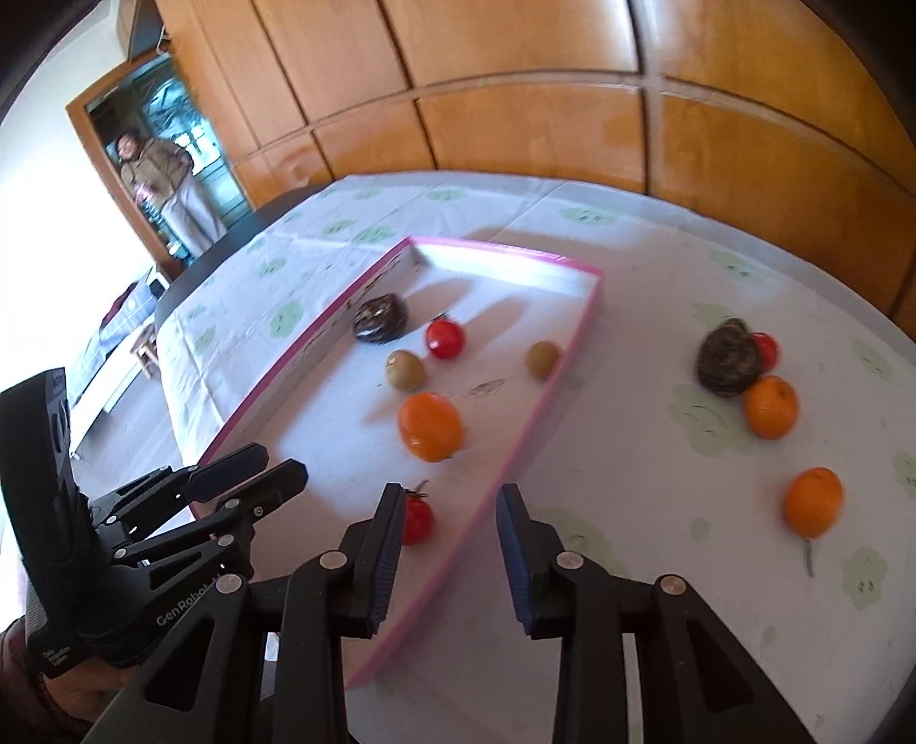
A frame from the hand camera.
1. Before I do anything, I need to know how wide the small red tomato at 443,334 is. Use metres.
0.028 m
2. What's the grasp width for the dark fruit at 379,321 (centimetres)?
4.5 cm
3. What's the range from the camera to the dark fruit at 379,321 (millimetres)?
253 mm
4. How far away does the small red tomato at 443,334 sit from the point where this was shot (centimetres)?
23.1 cm
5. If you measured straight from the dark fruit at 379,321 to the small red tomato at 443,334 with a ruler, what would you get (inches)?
2.2 in
